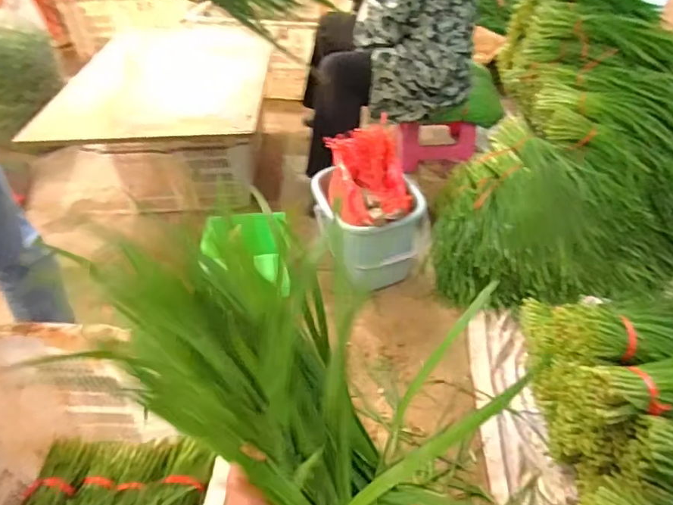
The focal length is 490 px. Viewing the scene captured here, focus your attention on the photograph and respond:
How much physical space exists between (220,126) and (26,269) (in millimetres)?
557

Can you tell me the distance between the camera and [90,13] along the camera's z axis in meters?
2.478

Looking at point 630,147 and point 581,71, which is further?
point 581,71

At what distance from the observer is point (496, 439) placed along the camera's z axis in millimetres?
1002

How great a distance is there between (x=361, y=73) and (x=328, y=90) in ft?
0.350

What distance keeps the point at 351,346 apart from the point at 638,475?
63.6 centimetres

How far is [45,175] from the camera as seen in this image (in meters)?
1.883

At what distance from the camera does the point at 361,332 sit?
1205 millimetres

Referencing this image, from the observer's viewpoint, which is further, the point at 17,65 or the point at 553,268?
the point at 17,65

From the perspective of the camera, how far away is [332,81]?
1.446 meters

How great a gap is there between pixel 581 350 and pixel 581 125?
76.7 centimetres

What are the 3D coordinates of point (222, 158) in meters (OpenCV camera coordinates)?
(-0.348, -0.290, 1.548)

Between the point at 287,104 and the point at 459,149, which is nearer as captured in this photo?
the point at 459,149

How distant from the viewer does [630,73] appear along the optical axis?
135.8 centimetres

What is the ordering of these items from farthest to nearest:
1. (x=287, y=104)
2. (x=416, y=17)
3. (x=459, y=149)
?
(x=287, y=104) > (x=459, y=149) > (x=416, y=17)

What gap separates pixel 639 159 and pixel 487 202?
0.426 metres

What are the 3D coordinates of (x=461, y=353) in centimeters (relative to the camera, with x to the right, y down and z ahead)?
(30.7, 24.4, 118.0)

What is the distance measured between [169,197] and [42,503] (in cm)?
98.2

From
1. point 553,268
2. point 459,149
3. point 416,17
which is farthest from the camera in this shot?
point 459,149

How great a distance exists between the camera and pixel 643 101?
51.99 inches

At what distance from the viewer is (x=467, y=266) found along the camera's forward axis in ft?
4.219

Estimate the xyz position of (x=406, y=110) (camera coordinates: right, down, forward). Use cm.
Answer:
(21.6, -43.2, 149.0)

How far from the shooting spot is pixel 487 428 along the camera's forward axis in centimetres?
101.8
